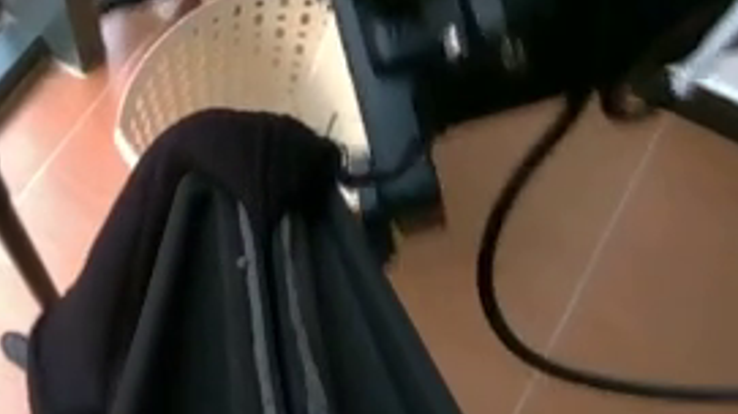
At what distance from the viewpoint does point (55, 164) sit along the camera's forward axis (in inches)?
58.94

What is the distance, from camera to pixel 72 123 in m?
1.540

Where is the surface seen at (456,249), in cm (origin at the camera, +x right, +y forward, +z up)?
(13.1, 148.1, -6.7)

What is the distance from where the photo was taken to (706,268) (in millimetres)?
1514

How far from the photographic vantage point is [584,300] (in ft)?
4.779

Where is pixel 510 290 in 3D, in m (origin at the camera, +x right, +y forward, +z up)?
(0.210, 1.449, -0.128)

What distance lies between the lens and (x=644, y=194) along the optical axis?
156.3cm

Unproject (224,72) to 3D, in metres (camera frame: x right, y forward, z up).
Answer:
(-0.226, 1.378, 0.211)

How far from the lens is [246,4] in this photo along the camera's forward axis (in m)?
1.310

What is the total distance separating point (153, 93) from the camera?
127.6cm

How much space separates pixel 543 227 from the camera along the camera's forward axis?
150.8 centimetres

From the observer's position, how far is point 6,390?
1304 millimetres
